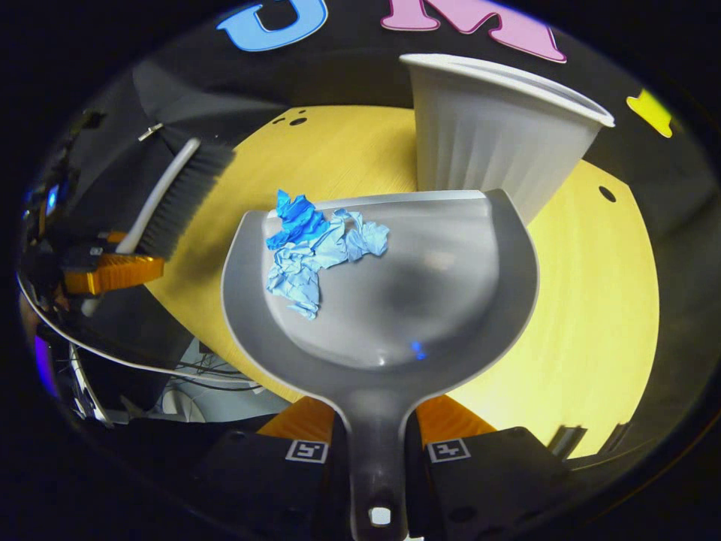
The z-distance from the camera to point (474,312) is 0.134 m.
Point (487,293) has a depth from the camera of 0.137 m.
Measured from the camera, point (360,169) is 0.370 m away.
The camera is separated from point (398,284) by 0.149 m.
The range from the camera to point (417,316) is 0.141 m.
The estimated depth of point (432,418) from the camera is 0.082 m.
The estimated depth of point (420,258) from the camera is 0.152 m.
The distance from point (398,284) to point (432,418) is 0.092 m.
